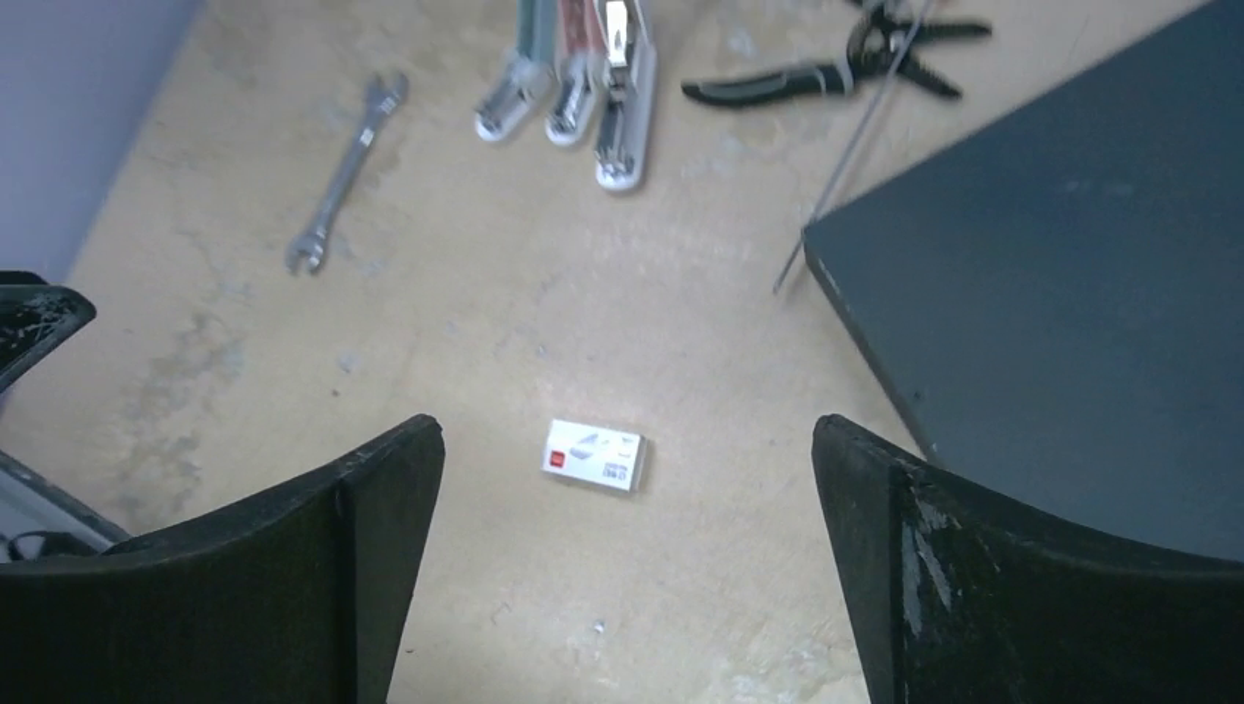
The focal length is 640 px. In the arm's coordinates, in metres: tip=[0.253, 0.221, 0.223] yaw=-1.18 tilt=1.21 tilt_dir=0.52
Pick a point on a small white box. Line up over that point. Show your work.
Small white box: at (593, 453)
Where the gripper would land: (760, 499)
Error right in the image ≈ -0.089 m
Error up in the image ≈ 0.026 m
Image right, in the arm's axes = (cos(yaw), sin(yaw)) = (cos(-1.18), sin(-1.18)) = (0.381, -0.925)
Image up, in the arm's axes = (-sin(yaw), cos(yaw)) = (0.925, 0.381)
Move = error right × image right + error up × image up = -0.089 × (0.381, -0.925) + 0.026 × (0.925, 0.381) = (-0.010, 0.092) m
New position = tip + move = (0.253, 0.221) + (-0.010, 0.092) = (0.243, 0.313) m
Length of the move = √((-0.010)² + 0.092²) = 0.093 m
Already lined up (within 0.02 m)? 0.093 ≥ 0.02, so no
